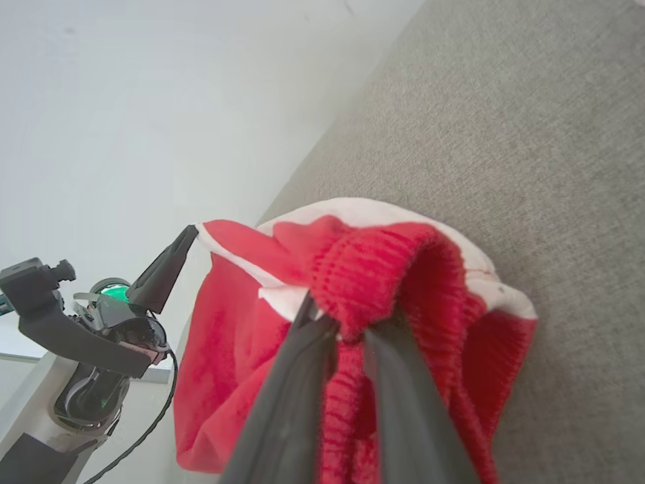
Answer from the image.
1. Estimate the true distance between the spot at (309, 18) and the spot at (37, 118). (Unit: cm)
~37.2 centimeters
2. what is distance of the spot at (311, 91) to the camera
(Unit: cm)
~44.8 centimeters
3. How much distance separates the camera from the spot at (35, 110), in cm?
~47.6 centimeters
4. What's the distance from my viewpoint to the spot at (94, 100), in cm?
~46.3 centimeters
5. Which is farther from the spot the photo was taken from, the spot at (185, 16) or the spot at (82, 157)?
the spot at (82, 157)
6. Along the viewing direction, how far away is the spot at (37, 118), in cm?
~48.6 centimeters
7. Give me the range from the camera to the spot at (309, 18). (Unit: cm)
~37.6 centimeters
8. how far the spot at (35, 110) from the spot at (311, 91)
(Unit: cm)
~34.4 centimeters
